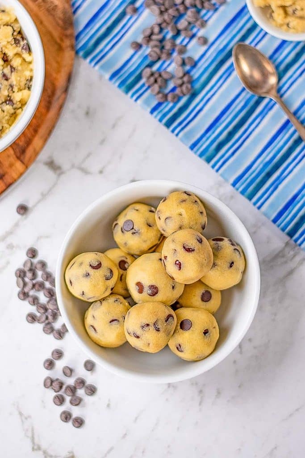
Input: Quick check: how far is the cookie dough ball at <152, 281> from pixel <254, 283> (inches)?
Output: about 3.3 in
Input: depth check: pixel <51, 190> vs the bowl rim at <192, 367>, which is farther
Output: pixel <51, 190>
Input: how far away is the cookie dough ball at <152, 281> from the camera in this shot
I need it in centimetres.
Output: about 54.9 cm
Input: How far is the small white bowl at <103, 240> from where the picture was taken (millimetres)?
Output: about 617 mm
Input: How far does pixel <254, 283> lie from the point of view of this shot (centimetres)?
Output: about 57.6 cm
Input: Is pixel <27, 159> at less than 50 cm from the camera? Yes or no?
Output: no
